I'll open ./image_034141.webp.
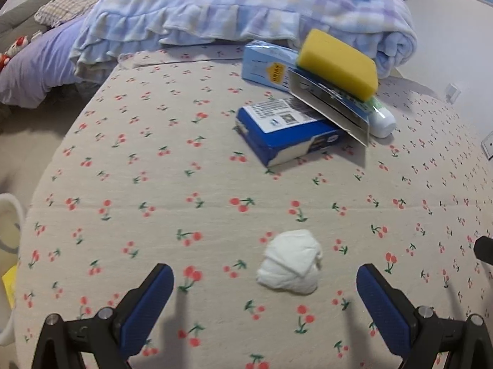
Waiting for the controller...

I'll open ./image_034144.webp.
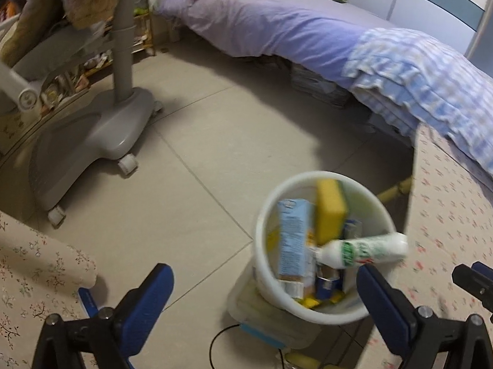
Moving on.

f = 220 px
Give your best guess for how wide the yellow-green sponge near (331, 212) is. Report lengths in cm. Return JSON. {"value_cm": 3.9}
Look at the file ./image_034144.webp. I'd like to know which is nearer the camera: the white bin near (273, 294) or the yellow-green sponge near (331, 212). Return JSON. {"value": "white bin"}
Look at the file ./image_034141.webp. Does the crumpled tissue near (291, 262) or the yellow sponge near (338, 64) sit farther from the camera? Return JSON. {"value": "yellow sponge"}
